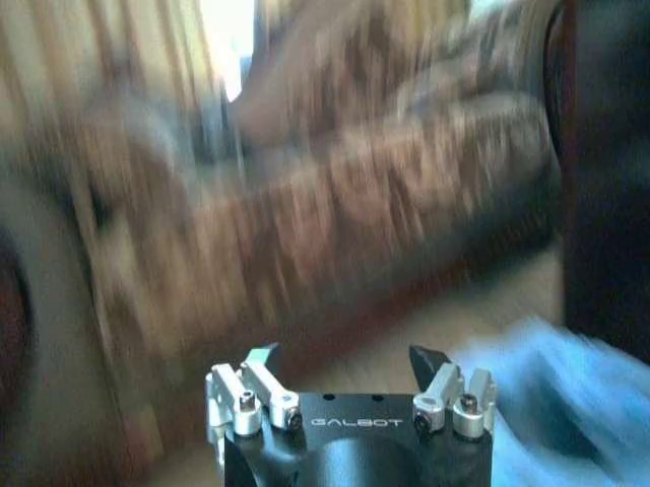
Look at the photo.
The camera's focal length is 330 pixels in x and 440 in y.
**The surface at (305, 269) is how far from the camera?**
It's 0.727 metres away.

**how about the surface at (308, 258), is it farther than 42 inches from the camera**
no

